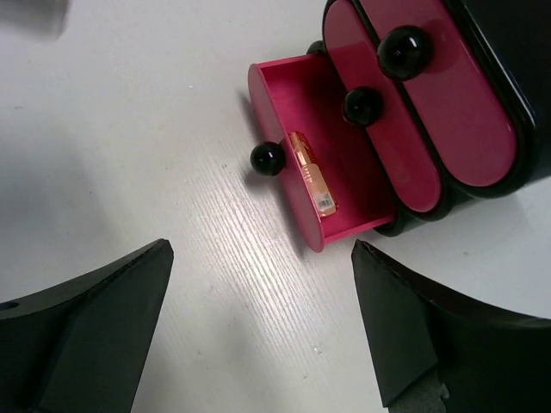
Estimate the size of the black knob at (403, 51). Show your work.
Physical size ≈ 2.9 cm
Opposite edges: (387, 35), (422, 69)
Apparent size = √((422 - 387)² + (69 - 35)²) = 49 px
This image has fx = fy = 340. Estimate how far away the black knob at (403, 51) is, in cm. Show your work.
Depth = focal length × physical size / apparent size = 340 × 2.9 / 49 = 20.1 cm
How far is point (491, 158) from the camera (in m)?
0.183
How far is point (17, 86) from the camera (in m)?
0.302
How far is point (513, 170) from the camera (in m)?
0.175
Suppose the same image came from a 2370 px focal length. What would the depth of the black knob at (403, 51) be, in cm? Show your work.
Depth = focal length × physical size / apparent size = 2370 × 2.9 / 49 = 140.3 cm
